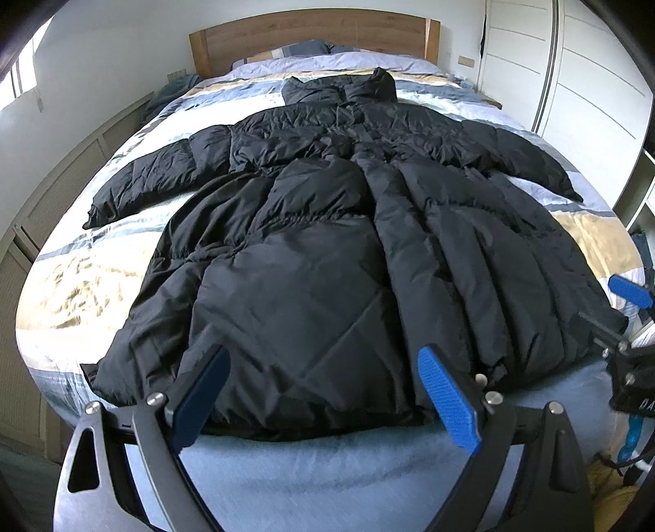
[request] Estimate the distance between the camera and the long black puffer coat located at (327, 228).
(1) 101 mm (2) 212 mm
[reply] (2) 212 mm
[request] Estimate the distance between the camera and the point at (116, 308).
(1) 251 mm (2) 48 mm (3) 145 mm (4) 84 mm
[reply] (1) 251 mm
[request] Estimate the distance between the camera and the point at (491, 411).
(1) 181 mm (2) 103 mm (3) 317 mm (4) 59 mm
[reply] (4) 59 mm
